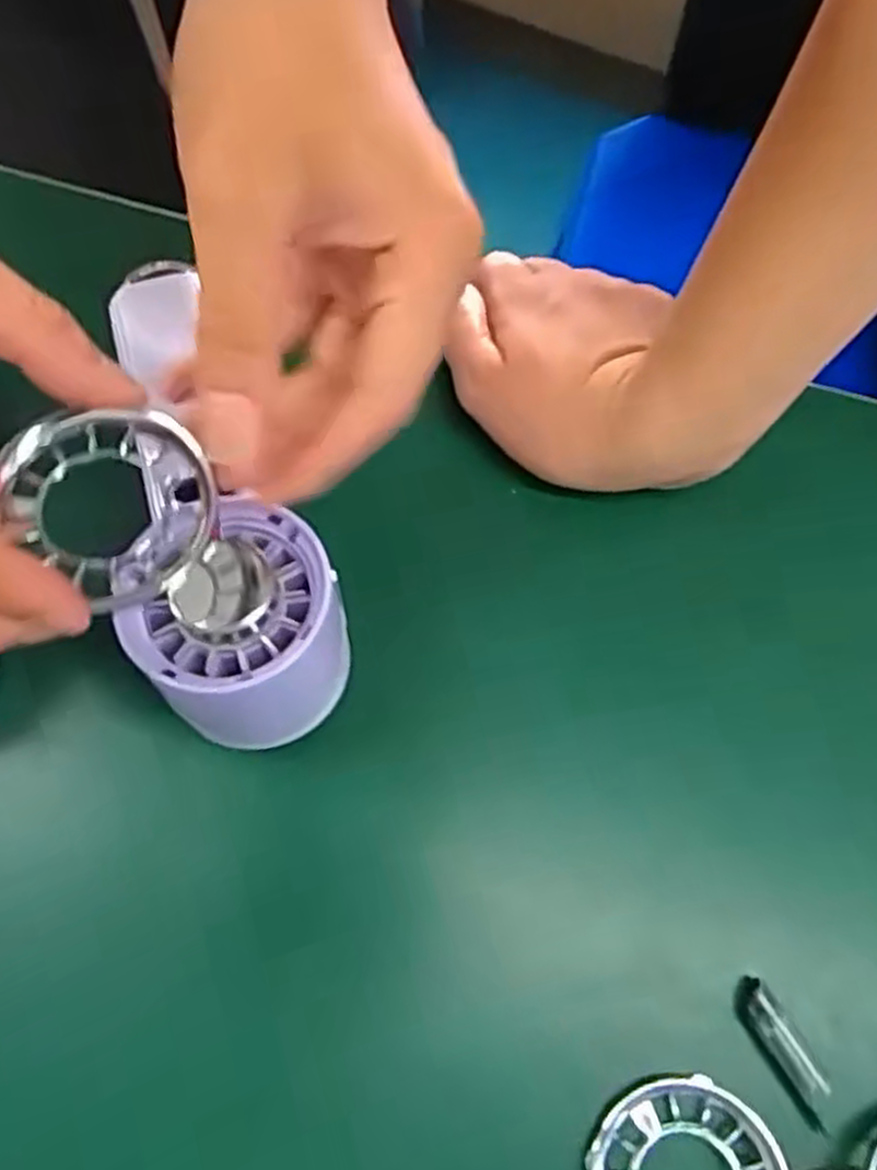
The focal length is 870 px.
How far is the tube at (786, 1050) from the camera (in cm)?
27.9
